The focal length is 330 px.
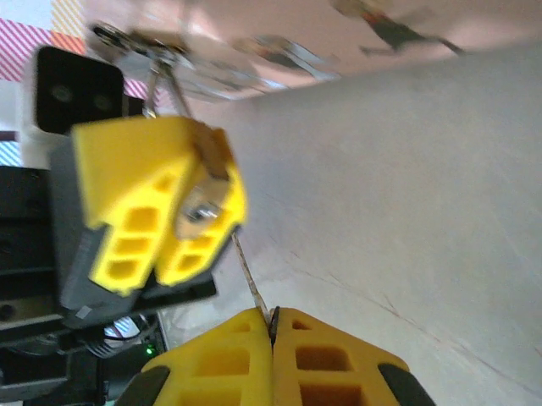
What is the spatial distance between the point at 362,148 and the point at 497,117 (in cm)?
5.2

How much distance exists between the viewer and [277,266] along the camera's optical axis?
194mm

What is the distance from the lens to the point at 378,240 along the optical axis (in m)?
0.13

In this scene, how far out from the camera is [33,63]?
147 millimetres

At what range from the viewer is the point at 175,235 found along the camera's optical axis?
10.9 centimetres

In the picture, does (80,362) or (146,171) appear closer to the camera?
(146,171)

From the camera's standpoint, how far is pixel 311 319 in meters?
0.08

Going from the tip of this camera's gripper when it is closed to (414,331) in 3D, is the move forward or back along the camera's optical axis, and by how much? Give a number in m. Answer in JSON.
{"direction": "forward", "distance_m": 0.020}

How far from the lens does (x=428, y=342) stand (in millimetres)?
108

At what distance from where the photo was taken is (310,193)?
169 millimetres

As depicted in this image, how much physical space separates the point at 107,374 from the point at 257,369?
1.379 ft

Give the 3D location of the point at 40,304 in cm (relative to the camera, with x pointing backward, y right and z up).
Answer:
(-12.7, -8.7, -3.9)

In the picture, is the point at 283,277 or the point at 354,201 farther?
the point at 283,277

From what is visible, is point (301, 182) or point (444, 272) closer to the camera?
point (444, 272)

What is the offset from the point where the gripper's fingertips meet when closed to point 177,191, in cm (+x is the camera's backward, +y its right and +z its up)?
(-0.8, -2.9, 3.9)

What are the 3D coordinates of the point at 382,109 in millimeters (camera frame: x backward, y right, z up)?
(-130, 45, 37)

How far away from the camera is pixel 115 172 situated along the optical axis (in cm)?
9.4

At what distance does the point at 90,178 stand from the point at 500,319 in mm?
120

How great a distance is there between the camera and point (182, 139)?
0.10 meters

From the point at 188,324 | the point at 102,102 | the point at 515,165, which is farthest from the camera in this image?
the point at 188,324

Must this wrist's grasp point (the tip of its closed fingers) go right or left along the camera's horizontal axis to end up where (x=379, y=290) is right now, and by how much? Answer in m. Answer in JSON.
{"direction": "right", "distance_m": 0.042}

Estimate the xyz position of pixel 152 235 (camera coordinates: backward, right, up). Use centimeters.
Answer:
(-10.8, -3.7, -1.0)

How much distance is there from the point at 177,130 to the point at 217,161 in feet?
0.05

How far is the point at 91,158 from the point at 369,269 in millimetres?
106

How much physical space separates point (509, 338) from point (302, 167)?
0.11 metres

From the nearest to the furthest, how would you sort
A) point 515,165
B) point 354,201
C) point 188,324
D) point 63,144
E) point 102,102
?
point 515,165 < point 63,144 < point 354,201 < point 102,102 < point 188,324

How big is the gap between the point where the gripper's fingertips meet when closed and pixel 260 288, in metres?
0.12
